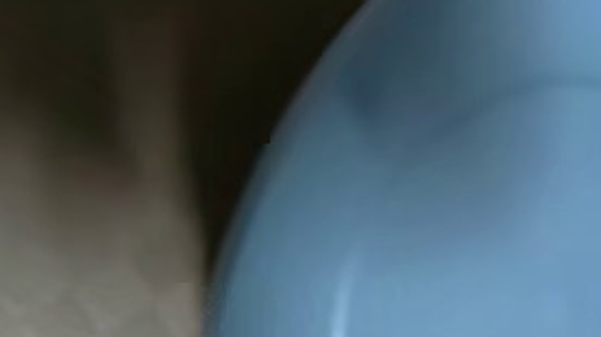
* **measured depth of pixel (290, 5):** 14.9cm
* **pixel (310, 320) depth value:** 15.4cm
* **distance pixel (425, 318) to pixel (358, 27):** 6.9cm
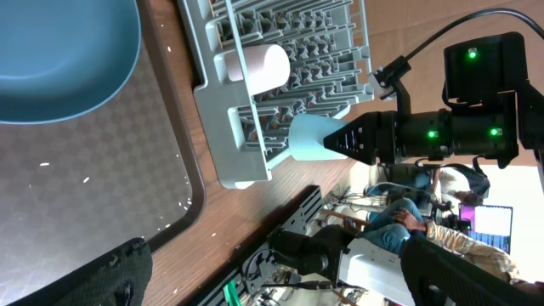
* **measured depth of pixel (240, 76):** 35.8cm
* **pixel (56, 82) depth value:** 26.6cm
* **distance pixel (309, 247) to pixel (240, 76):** 29.6cm
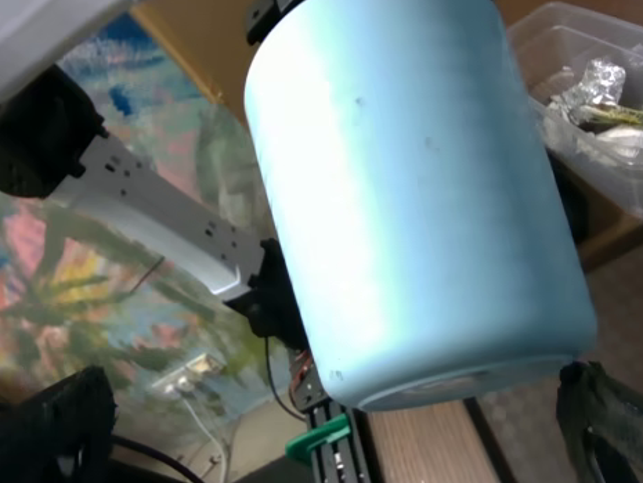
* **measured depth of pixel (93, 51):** 87.5cm
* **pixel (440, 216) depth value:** 8.2cm
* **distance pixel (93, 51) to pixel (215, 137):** 28.6cm
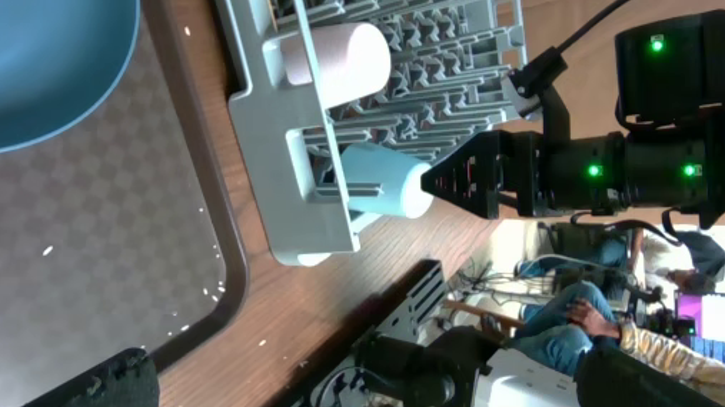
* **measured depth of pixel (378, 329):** 54.9cm
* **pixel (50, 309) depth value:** 29.4cm
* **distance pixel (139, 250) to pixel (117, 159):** 6.8cm
